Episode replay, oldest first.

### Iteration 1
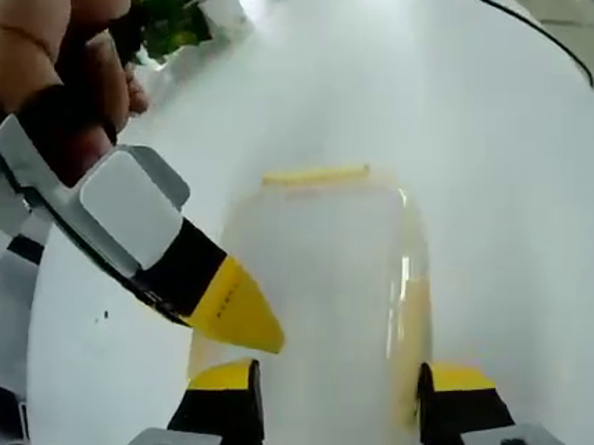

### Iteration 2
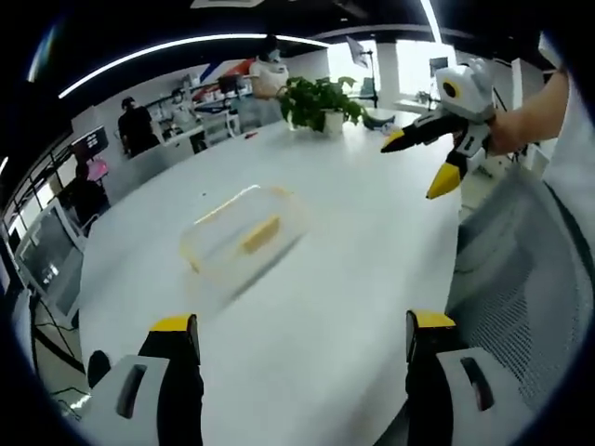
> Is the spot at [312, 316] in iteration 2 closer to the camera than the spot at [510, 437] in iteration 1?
no
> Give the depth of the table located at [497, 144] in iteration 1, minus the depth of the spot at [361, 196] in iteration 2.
-215 millimetres
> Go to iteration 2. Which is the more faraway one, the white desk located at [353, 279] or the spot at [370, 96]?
the spot at [370, 96]
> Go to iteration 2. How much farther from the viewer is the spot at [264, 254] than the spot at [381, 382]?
168 millimetres
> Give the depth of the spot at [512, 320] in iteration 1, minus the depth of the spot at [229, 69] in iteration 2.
-3646 millimetres
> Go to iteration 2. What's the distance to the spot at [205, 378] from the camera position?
156 millimetres
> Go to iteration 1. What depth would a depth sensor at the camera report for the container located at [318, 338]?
194 millimetres
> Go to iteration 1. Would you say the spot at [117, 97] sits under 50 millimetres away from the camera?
no
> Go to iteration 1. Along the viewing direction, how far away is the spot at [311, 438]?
164 millimetres
